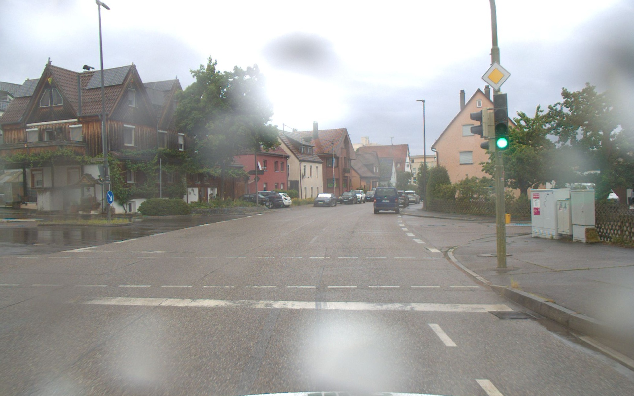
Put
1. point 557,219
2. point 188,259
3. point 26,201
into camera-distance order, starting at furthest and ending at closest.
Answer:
point 26,201, point 557,219, point 188,259

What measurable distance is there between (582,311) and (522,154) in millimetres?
28346

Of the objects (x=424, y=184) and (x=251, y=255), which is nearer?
(x=251, y=255)

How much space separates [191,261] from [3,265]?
3863 millimetres

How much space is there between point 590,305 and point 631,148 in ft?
89.9

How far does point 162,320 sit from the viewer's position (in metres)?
6.51

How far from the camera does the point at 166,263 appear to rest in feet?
39.4

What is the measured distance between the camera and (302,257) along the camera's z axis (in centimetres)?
1321

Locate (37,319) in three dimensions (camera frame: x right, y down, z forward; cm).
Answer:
(-349, 146, 653)

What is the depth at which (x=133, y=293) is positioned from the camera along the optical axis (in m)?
8.18

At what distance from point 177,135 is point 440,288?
3646 cm

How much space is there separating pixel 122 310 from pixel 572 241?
13.3m

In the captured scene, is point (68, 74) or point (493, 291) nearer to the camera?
point (493, 291)

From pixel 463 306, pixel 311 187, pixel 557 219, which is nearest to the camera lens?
pixel 463 306

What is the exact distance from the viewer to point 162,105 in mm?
40395

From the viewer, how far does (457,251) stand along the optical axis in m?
14.5

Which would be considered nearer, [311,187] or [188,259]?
[188,259]

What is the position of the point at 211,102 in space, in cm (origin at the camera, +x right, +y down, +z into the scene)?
(-786, -626, 3773)

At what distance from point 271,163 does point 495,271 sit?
49670 mm

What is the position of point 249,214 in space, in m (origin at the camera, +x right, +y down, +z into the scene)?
(-5.12, 1.32, 37.70)

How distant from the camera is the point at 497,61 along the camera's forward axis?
10850mm

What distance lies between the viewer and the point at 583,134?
31.3 metres

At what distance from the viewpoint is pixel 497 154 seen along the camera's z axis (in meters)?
39.6
